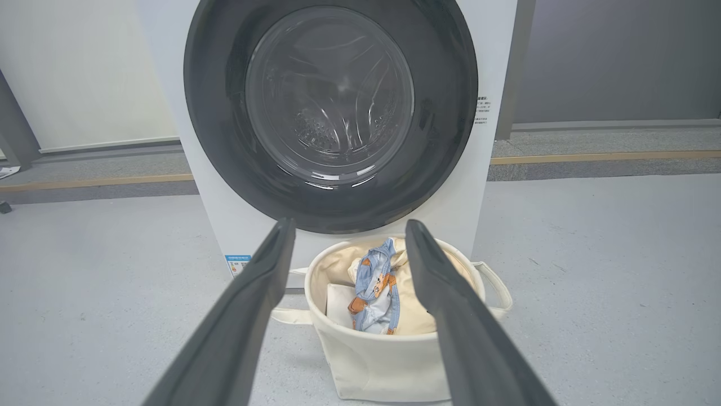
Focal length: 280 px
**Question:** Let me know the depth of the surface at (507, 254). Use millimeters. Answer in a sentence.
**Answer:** The distance from the camera to the surface at (507, 254) comes out to 857 mm.

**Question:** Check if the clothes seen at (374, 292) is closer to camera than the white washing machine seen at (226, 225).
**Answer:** Yes.

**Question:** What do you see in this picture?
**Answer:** I see a white front-loading washing machine with an off-white basket of fabric items on the floor in front of it, between my two dark gripper fingers.

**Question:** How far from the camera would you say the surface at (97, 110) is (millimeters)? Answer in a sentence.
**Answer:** From the lens, the surface at (97, 110) is about 1432 mm away.

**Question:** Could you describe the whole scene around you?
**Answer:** A white washing machine with a big round dark-rimmed door stands on a light grey floor, with pale and grey panels behind it. In front of it is an off-white basket with handles, holding cream fabric and a blue piece with orange-brown details. My two dark gripper fingers reach in from the bottom of the view.

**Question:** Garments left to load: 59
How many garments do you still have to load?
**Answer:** 59 garments

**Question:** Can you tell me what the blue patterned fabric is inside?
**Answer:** The blue patterned fabric is inside the off-white basket.

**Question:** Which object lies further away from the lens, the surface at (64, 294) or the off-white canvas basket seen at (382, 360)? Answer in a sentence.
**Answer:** Out of the surface at (64, 294) and the off-white canvas basket seen at (382, 360), the one further from the camera is the surface at (64, 294).

